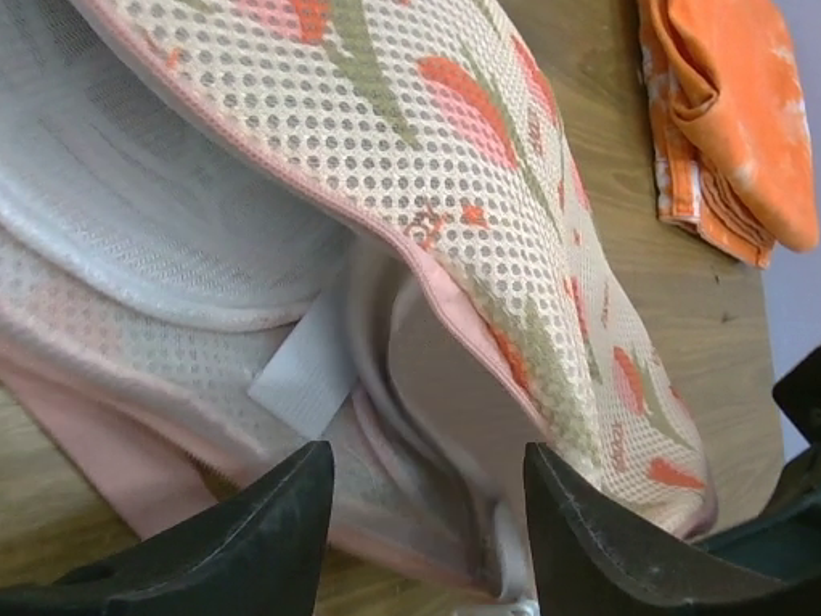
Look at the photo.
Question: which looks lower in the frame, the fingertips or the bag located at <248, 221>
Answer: The fingertips are lower in the frame.

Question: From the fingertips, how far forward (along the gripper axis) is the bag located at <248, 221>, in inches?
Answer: 1.6 in from the fingertips.

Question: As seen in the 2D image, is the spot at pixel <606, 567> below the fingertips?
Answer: Yes.

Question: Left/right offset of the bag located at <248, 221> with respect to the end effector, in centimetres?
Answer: It's 4.2 cm left.

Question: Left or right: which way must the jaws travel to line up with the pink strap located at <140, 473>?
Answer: The answer is left.

